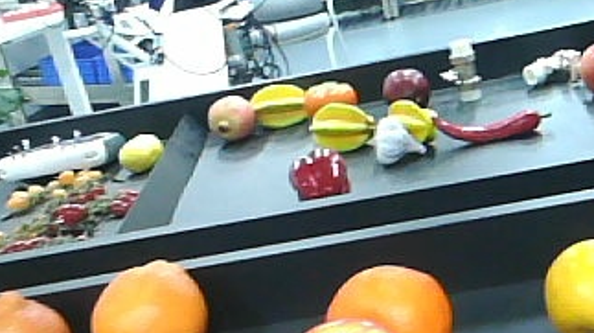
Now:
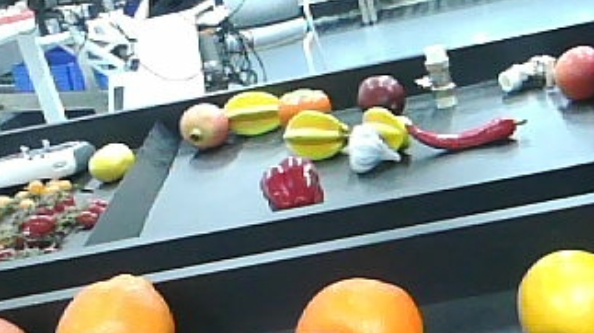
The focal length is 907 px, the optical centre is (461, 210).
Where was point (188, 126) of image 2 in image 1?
[216, 117]
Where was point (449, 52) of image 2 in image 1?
[474, 46]
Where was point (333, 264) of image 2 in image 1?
[362, 252]
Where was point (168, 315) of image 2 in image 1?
[201, 300]
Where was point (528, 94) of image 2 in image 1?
[553, 88]
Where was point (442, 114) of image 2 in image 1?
[466, 108]
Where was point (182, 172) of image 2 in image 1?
[211, 162]
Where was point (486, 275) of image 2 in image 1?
[514, 263]
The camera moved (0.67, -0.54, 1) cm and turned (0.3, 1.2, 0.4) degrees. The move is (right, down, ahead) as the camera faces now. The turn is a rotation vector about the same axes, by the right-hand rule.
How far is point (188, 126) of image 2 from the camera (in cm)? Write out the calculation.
In image 1: (216, 117)
Lens distortion: small
With the camera's turn undone = (216, 117) rotated by (-0.3, -1.2, -0.4) degrees = (195, 123)
Shift in x = 195 − 188 = 7 px, too small to triangulate
Estimated depth ≈ 146.7 cm
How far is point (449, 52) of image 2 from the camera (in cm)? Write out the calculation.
In image 1: (474, 46)
Lens distortion: small
With the camera's turn undone = (474, 46) rotated by (-0.3, -1.2, -0.4) degrees = (454, 51)
Shift in x = 454 − 449 = 5 px, too small to triangulate
Estimated depth ≈ 154.5 cm
